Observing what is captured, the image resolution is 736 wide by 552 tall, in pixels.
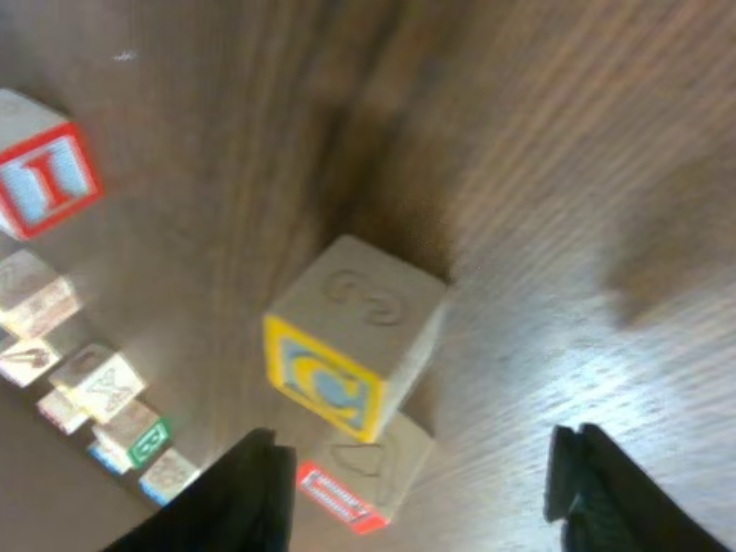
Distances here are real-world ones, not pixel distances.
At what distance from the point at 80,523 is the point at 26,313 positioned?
658mm

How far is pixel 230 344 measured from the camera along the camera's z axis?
20.4 centimetres

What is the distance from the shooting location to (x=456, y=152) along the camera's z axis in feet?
0.300

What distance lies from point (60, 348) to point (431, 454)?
0.330 meters

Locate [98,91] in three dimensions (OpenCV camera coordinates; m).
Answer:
(-0.076, -0.052, 0.144)

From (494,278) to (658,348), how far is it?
0.114ft

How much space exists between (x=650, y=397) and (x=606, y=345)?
1.6cm

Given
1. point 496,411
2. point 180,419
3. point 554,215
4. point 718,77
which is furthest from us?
point 180,419

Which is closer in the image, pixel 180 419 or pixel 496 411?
pixel 496 411

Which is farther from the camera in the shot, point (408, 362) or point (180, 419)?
point (180, 419)

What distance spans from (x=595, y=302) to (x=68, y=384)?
287 millimetres

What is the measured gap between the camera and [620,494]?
2.53 inches

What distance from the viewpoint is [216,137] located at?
12.7cm

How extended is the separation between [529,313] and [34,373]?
40.7cm

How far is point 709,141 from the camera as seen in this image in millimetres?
68

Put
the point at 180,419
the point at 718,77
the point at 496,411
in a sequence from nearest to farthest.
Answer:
the point at 718,77, the point at 496,411, the point at 180,419

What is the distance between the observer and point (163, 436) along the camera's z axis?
35.5 centimetres

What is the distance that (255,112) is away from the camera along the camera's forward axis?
0.114m

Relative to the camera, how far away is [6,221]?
158 mm

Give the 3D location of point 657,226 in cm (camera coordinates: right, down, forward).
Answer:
(4.8, -0.8, 7.9)

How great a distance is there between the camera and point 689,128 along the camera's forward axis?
68mm

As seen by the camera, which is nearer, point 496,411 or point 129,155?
point 496,411

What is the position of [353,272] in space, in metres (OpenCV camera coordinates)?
(-0.003, -0.001, 0.115)
